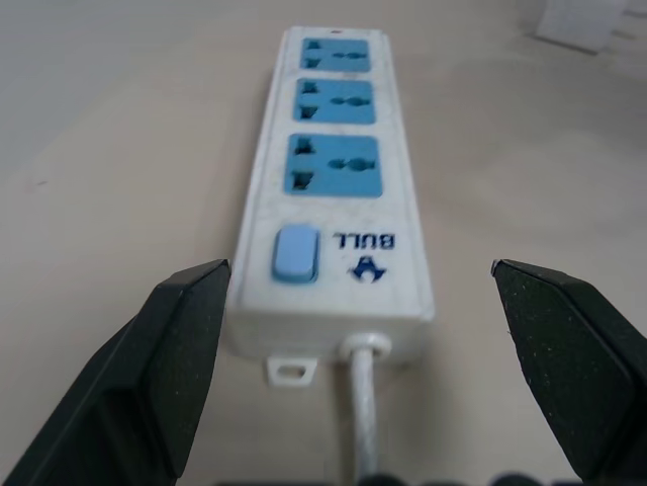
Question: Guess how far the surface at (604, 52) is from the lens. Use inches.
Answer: I'd say 11.2 inches.

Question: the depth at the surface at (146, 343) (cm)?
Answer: 6.4 centimetres.

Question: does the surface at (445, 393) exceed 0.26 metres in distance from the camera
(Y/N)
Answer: N

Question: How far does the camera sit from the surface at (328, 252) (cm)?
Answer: The depth is 11.9 centimetres.

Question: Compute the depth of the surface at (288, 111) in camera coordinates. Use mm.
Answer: Around 166 millimetres.

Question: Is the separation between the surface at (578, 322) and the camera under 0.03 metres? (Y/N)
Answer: N

